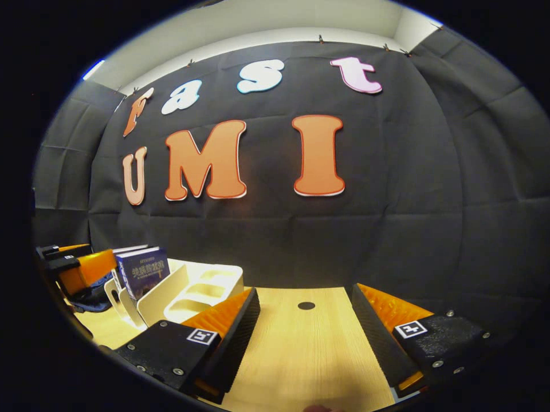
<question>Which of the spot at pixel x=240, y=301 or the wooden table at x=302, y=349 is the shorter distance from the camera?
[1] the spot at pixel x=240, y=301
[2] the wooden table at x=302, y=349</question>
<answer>[1]</answer>
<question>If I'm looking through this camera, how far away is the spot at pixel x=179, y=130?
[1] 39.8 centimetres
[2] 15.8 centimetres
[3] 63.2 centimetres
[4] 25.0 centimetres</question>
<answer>[3]</answer>
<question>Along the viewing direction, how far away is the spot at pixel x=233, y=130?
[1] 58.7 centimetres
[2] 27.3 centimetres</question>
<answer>[1]</answer>
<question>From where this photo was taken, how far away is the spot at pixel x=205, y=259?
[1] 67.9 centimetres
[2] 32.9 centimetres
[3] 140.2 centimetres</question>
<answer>[1]</answer>
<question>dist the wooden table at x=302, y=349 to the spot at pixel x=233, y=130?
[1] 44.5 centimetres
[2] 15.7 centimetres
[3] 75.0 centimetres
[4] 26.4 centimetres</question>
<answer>[3]</answer>
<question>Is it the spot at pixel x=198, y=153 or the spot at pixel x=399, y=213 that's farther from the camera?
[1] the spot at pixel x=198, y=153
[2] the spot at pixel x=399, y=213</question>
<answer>[1]</answer>
